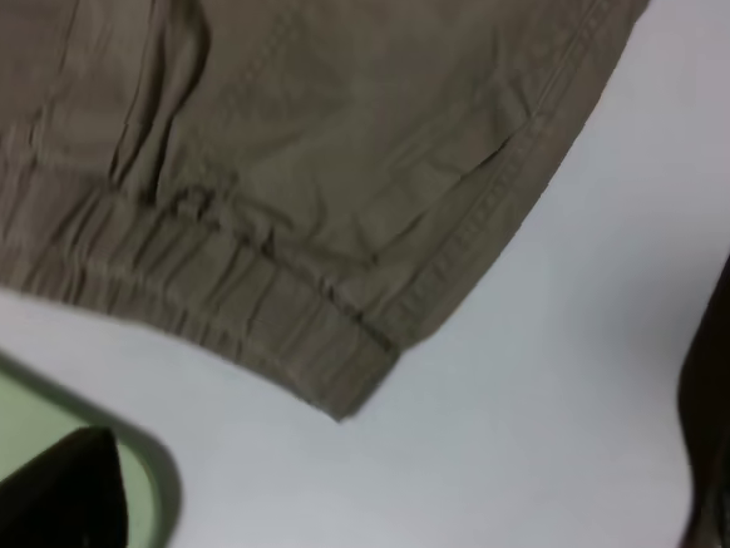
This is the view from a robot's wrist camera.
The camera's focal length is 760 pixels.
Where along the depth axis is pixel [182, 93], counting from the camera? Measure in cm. 36.7
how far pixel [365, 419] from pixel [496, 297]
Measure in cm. 7.9
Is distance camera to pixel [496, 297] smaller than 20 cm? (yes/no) No
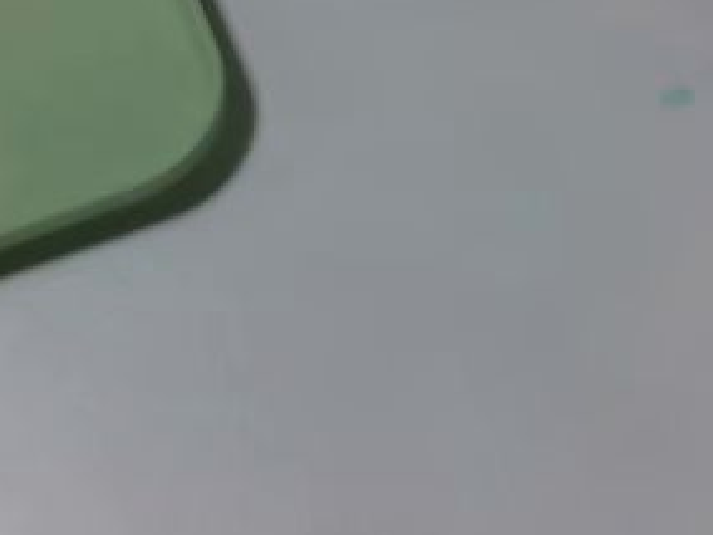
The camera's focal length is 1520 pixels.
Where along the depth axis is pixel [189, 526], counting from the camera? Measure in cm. 35.5
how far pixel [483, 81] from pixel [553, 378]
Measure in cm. 8.5
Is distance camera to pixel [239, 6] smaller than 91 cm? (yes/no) Yes
